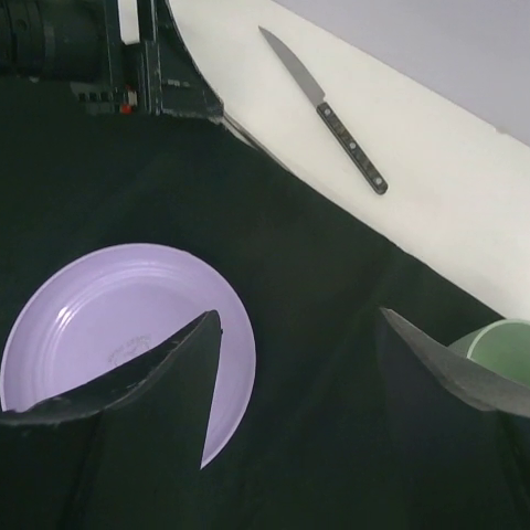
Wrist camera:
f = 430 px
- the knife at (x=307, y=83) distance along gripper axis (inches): 14
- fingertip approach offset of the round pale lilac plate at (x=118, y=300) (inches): 5
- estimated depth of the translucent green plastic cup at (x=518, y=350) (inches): 13
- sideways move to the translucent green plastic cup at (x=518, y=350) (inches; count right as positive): 7
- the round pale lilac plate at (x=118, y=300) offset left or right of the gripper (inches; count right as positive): -6
